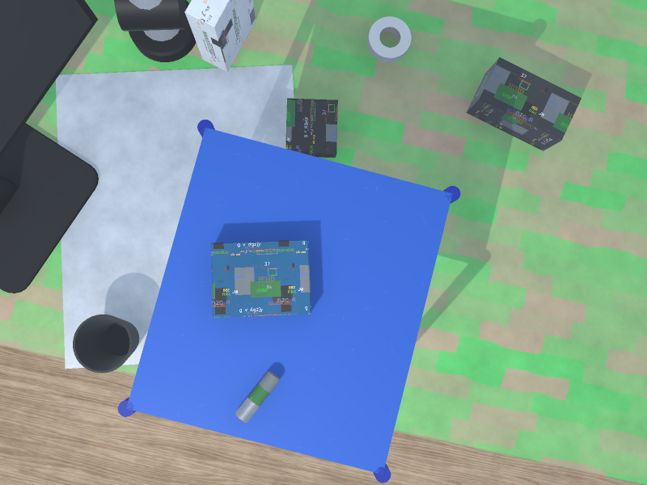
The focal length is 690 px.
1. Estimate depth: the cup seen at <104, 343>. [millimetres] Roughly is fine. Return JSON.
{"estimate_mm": 1000}
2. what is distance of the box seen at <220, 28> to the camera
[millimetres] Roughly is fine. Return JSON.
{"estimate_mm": 892}
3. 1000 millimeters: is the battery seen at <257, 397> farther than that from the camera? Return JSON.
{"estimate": false}
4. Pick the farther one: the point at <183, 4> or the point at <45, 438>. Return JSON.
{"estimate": "point at <45, 438>"}
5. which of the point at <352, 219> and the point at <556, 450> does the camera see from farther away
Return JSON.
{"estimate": "point at <556, 450>"}
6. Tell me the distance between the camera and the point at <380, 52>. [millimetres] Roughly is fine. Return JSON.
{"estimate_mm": 1037}
